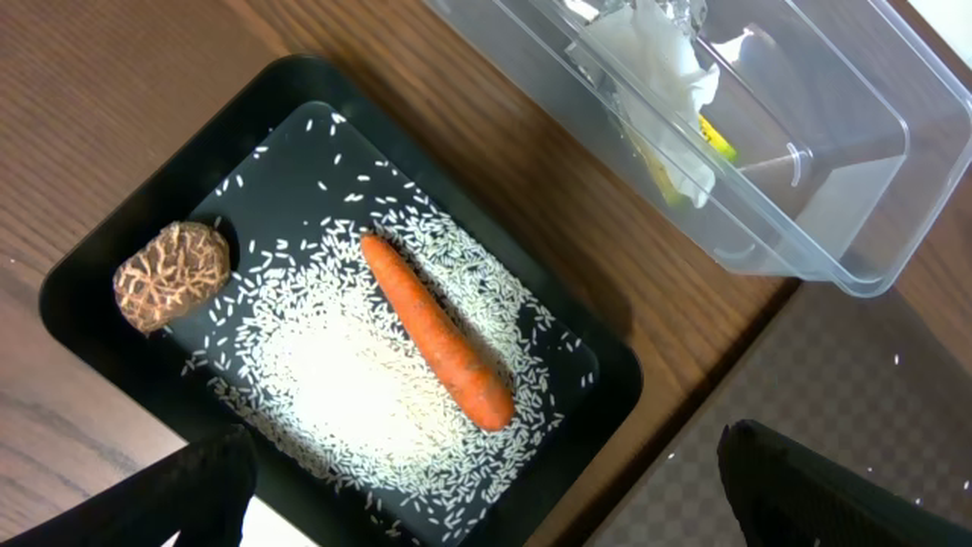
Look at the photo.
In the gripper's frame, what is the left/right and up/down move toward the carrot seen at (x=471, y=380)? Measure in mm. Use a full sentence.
Aligning the claw with the carrot seen at (x=471, y=380) in the gripper's own frame takes 9mm to the left and 103mm down.

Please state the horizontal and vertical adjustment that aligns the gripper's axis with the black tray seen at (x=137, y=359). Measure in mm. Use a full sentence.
The sideways and vertical offset from the gripper's axis to the black tray seen at (x=137, y=359) is 190mm to the left and 86mm down.

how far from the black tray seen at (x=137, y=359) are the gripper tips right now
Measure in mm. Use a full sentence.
The gap between the jaw tips and the black tray is about 255mm.

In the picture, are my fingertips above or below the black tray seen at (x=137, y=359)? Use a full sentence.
In the picture, the fingertips are below the black tray seen at (x=137, y=359).

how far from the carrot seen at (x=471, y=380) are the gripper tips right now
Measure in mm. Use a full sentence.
The gap between the jaw tips and the carrot is about 184mm.

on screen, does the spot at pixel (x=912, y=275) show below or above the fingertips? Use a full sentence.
In the photo, the spot at pixel (x=912, y=275) is above the fingertips.

